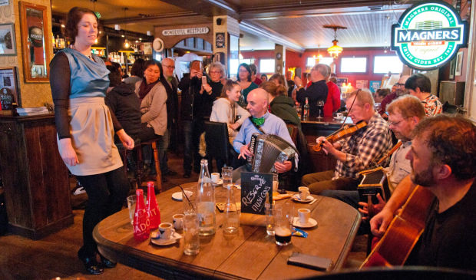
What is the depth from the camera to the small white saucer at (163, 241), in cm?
143.2
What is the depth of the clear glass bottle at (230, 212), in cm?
156.5
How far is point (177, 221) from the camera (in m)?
1.59
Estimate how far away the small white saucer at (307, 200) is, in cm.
198.8
